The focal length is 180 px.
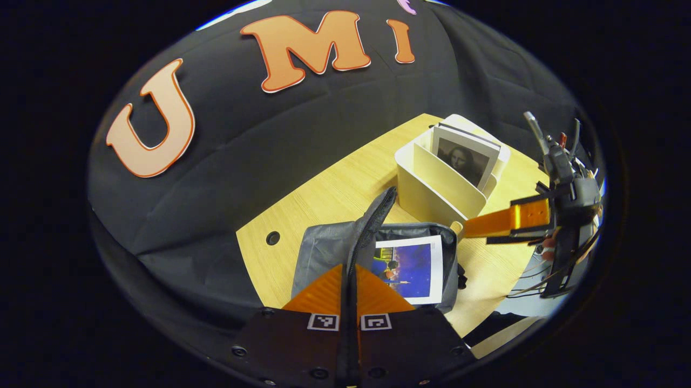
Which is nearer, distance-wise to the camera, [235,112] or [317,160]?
[235,112]

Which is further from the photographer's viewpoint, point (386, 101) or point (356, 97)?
point (386, 101)

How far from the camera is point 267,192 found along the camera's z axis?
54.3 cm

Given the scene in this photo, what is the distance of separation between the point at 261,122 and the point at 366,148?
0.467m

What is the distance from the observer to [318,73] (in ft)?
1.159

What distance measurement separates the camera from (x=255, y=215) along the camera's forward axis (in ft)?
1.867

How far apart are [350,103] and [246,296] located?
36.18 inches

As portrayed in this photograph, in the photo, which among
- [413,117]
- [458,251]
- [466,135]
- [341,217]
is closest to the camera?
[466,135]

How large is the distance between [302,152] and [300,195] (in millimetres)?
182

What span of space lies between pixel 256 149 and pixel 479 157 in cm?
56.4

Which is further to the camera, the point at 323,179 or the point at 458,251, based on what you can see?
the point at 323,179

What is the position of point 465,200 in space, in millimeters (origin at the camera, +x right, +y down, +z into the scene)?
(305, 10, 359)

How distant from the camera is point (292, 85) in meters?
0.339

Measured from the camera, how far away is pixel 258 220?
1.891 ft

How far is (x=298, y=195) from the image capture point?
0.615 metres

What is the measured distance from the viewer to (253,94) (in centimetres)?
29.3

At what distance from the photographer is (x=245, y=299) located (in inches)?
19.88

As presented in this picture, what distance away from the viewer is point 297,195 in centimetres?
61.5

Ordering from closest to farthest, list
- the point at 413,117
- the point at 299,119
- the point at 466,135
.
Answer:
the point at 466,135
the point at 299,119
the point at 413,117

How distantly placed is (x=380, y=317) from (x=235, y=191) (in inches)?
20.68

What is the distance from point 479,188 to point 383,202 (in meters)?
0.380

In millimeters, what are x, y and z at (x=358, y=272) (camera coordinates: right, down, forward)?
(11, 67, 123)

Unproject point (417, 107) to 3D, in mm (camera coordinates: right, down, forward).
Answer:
(395, -552, 756)
